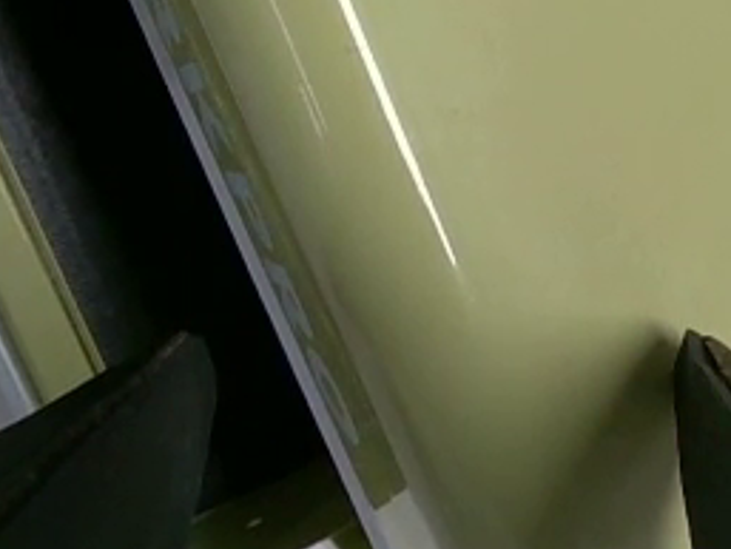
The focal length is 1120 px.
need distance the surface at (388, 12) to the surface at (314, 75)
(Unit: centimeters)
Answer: 1.2 centimeters
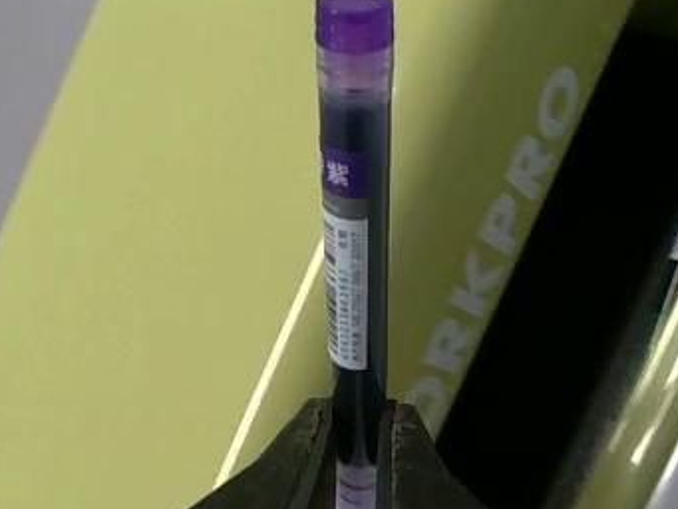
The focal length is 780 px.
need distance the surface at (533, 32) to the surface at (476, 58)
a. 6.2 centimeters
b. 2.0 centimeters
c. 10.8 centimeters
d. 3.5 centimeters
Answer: b
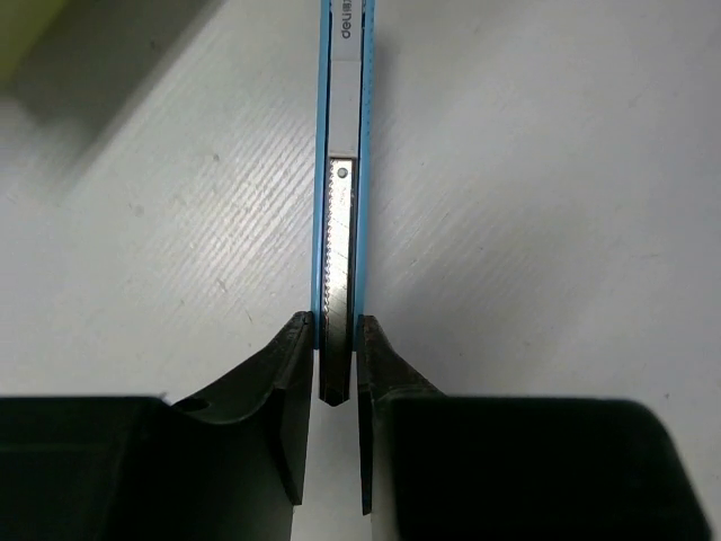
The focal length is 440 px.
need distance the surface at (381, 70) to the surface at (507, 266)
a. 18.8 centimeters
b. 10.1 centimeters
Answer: b
